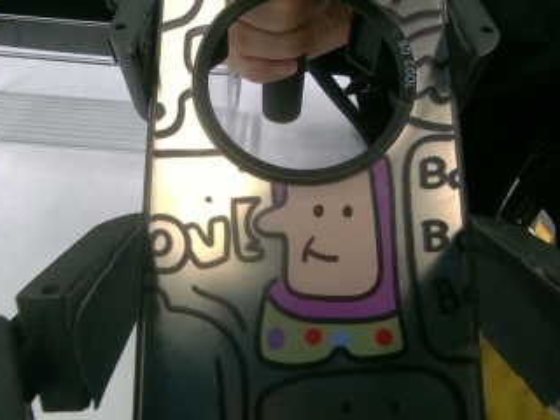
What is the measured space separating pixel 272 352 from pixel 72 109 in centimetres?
27.8

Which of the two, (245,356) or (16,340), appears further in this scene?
(245,356)

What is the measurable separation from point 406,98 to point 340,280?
5.1cm

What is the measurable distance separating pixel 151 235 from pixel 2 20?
0.364 m

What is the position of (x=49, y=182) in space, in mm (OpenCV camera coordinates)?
(-164, -19, 263)

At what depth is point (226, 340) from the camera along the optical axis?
77 millimetres

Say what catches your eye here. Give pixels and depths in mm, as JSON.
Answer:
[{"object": "phone case", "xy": [303, 263], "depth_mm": 81}]

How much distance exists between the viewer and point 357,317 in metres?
0.079

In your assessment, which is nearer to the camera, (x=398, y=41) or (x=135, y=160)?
(x=398, y=41)

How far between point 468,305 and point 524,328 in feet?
0.044

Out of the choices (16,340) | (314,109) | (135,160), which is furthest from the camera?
(314,109)

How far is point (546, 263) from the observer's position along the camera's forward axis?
2.58 inches

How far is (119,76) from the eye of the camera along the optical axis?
10.27 inches

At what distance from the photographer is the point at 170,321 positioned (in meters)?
0.078

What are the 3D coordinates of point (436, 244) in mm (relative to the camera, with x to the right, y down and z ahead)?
(33, 7, 82)

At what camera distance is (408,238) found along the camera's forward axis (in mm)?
83

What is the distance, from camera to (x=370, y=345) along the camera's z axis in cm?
7.8

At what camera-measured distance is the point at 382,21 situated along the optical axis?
0.347ft
